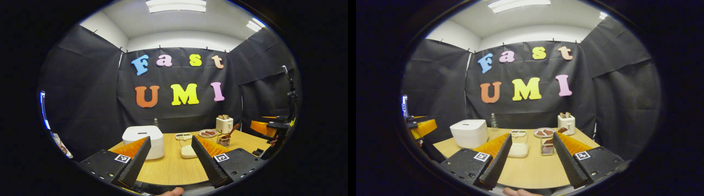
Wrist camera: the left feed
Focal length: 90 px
Does the point at (119,138) or the toaster at pixel (224,123) sit farther from the camera?

the point at (119,138)

How much distance separates the camera from the plate at pixel (207,132)?

75.5 cm

Estimate depth: the white rice cooker at pixel (155,142).

37.4 cm

Check whether the distance from the camera to the wooden spoon at pixel (233,129) is below 19 cm.

no

Distance of the point at (159,82) from the lens?

108.7 cm

